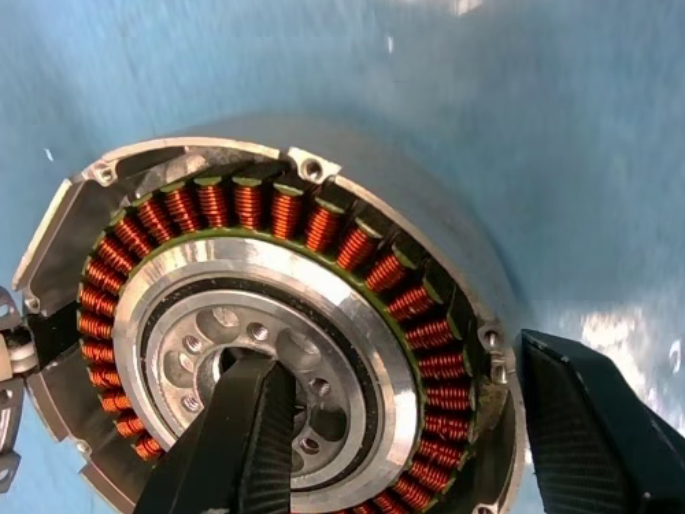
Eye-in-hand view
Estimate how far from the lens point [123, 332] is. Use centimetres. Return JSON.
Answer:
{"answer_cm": 10.8}
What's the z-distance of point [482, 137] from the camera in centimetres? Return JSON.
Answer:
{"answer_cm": 9.5}
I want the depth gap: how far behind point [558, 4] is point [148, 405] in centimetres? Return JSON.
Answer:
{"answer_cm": 2.7}
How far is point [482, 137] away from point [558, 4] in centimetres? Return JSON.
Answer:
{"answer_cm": 2.3}
